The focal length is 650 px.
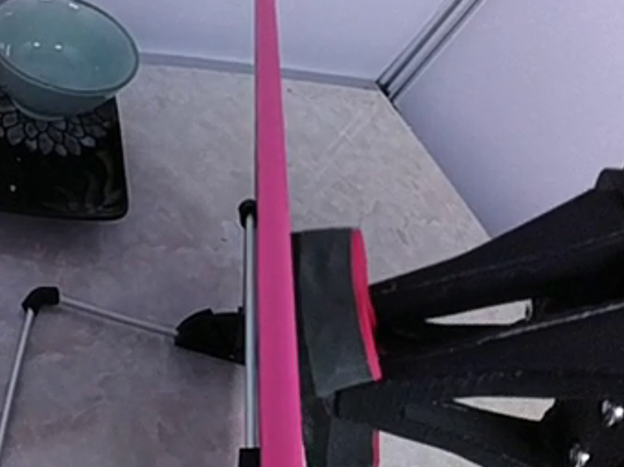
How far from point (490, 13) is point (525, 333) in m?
0.81

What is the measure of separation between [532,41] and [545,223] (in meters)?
0.73

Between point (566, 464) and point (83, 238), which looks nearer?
point (566, 464)

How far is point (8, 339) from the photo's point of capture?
0.35 metres

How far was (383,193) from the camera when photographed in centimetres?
70.5

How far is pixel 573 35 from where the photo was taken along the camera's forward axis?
2.519 feet

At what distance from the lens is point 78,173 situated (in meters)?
0.44

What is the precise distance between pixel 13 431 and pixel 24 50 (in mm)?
288

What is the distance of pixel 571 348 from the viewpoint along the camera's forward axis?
0.427 ft

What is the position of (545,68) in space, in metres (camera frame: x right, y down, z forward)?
(0.308, -0.215, 0.801)

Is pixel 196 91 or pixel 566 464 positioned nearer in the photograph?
pixel 566 464

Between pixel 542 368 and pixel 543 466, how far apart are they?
0.136 feet

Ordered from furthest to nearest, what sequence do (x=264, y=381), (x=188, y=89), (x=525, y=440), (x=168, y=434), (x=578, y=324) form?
(x=188, y=89)
(x=168, y=434)
(x=525, y=440)
(x=578, y=324)
(x=264, y=381)

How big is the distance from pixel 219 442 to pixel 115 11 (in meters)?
0.41

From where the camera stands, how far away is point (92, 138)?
47.1 centimetres

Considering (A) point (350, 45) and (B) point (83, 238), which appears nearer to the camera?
(B) point (83, 238)

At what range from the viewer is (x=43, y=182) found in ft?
1.39

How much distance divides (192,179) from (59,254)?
0.511ft

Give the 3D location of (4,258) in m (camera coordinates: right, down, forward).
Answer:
(-0.194, 0.016, 0.380)

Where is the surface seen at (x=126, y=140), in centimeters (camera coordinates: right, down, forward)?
(-15.3, -7.7, 51.8)

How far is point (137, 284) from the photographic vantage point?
43.2cm

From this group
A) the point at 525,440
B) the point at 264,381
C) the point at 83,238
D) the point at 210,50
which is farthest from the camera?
the point at 210,50

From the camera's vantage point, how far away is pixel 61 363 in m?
0.36
